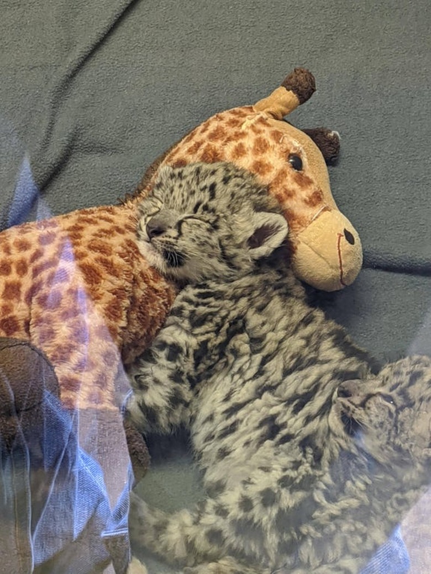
<question>how far away is the stuffed giraffe plush at (285, 176) from the camera in this shot
I need it in metres.</question>
<answer>0.861</answer>
<question>Need depth of point (177, 324) from the camera. I need it in metres.</question>
<answer>0.835</answer>
<question>Which has the lower depth value, point (163, 133) or point (220, 440)?</question>
<answer>point (220, 440)</answer>
<question>Looking at this photo, what's the depth of point (318, 409), in metres?</question>
<answer>0.799</answer>
